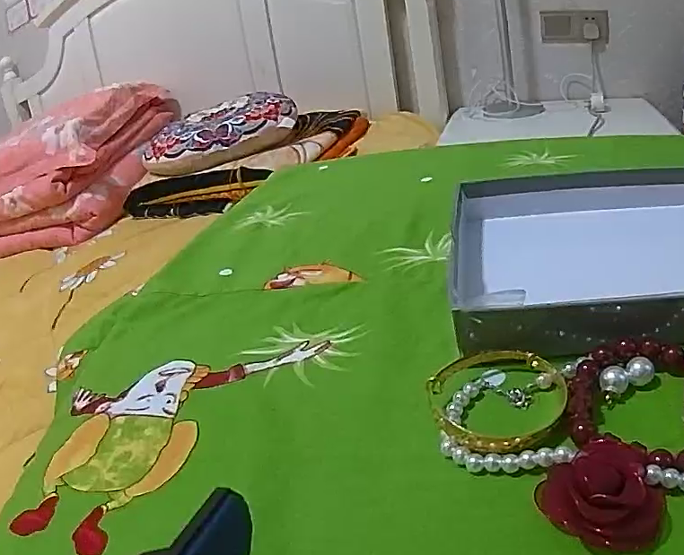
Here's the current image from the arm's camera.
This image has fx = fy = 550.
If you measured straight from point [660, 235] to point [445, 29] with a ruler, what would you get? 1.20 metres
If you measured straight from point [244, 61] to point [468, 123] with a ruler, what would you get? 0.68 metres
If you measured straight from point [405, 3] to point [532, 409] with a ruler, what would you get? 1.30 metres
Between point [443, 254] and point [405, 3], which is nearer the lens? point [443, 254]
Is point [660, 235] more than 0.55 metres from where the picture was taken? no
